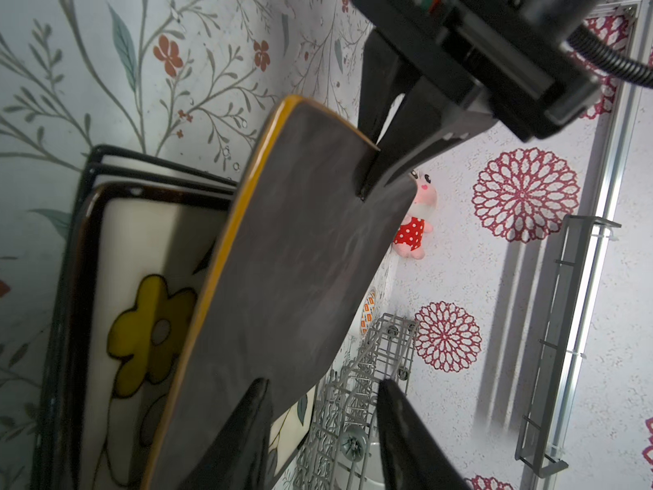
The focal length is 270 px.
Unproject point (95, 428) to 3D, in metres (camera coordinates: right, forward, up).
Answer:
(-0.088, 0.106, -0.065)

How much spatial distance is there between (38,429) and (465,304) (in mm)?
761

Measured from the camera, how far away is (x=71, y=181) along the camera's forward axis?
0.115 metres

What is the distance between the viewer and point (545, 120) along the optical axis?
0.301 ft

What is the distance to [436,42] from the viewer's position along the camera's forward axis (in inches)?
3.89

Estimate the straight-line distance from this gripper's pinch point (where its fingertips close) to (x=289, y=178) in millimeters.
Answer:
74

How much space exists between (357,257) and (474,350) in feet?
2.136

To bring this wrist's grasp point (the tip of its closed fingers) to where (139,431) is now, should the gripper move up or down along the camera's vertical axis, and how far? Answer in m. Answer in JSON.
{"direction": "down", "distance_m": 0.031}

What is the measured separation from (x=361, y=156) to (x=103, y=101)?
4.69 inches

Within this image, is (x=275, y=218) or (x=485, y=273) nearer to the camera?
(x=275, y=218)

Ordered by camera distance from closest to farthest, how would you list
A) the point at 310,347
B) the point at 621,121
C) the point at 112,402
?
1. the point at 112,402
2. the point at 310,347
3. the point at 621,121

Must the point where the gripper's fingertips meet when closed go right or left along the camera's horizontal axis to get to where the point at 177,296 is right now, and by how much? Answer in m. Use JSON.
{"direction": "left", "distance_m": 0.070}

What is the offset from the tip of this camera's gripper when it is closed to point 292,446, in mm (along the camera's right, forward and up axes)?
(-31, 168, -130)

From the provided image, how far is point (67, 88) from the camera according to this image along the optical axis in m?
0.108

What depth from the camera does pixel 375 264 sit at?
0.800 feet

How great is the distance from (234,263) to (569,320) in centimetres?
64.6

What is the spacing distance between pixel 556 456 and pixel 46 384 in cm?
85.7

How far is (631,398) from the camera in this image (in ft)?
1.873

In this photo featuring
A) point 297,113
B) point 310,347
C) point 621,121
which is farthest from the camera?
point 621,121

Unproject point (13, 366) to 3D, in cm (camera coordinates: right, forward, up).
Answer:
(-12.4, 10.9, -4.5)

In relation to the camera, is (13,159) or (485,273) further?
(485,273)

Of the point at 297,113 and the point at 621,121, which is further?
the point at 621,121

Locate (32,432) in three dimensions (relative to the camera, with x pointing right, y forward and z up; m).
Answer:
(-0.126, 0.119, -0.075)

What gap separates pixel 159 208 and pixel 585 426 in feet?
2.903

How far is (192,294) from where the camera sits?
0.141 metres

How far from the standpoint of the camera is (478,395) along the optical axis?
69.4cm

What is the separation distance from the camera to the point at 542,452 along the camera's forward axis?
53.9 cm
